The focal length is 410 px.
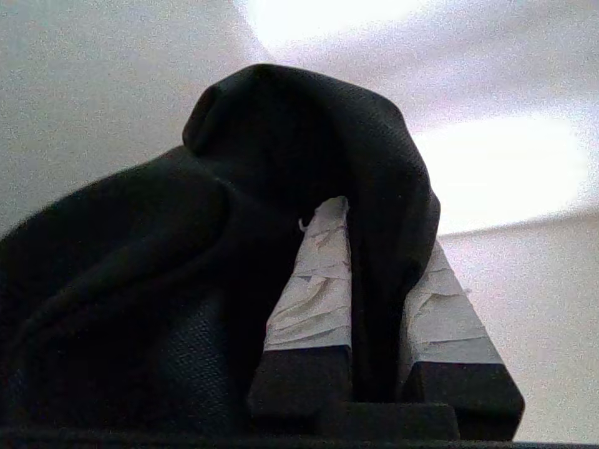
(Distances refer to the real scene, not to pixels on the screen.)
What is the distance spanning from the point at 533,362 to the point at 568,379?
4.7 cm

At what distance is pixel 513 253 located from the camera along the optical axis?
0.64 m

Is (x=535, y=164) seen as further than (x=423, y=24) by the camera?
Yes

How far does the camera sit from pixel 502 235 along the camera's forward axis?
65.8 cm

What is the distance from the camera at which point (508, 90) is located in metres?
0.42

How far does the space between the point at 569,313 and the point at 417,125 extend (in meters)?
0.36

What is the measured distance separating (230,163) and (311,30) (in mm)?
302

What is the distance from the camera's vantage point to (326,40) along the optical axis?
40.0cm

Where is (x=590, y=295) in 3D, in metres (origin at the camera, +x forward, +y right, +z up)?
(0.558, 0.424, -0.104)

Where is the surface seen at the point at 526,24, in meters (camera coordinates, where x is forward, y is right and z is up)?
(0.353, 0.204, 0.181)

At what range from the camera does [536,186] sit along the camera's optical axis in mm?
552

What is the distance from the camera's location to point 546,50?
14.64 inches

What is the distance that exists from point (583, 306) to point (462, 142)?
12.18 inches

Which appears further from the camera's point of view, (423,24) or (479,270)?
(479,270)

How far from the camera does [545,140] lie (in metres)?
0.47

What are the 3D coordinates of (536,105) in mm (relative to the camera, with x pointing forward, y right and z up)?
(428, 260, 131)

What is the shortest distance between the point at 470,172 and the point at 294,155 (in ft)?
1.54

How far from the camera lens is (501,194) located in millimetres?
577

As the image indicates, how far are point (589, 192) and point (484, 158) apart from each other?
17.6 centimetres

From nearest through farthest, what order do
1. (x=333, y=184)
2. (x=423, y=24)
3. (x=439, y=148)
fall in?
(x=333, y=184), (x=423, y=24), (x=439, y=148)

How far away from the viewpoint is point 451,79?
41.7 centimetres

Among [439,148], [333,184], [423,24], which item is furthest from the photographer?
[439,148]

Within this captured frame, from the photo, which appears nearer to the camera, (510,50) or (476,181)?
(510,50)
